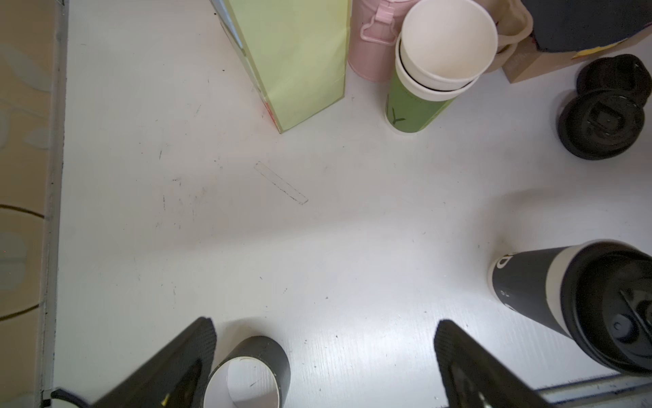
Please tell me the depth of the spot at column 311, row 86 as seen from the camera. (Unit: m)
Around 0.277 m.
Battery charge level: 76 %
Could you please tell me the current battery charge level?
The battery charge level is 76 %.
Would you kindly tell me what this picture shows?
It shows a robot gripper's view of a white surface with several cups, black lids and a few containers around its edges.
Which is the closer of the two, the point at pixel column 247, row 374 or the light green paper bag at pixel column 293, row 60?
The light green paper bag.
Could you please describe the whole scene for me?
A white, slightly scuffed surface is seen from above, with most of the items set around its edges. Along the top are a light green bag or box, a pink container, stacked paper cups and two black lids, while a dark cup with a black lid is on the right and an open dark cup with a pale interior is near the bottom. Two dark gripper fingers reach in from the bottom edge, and a beige patterned surface runs down the left side.
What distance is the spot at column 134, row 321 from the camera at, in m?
It's roughly 0.294 m from the lens.
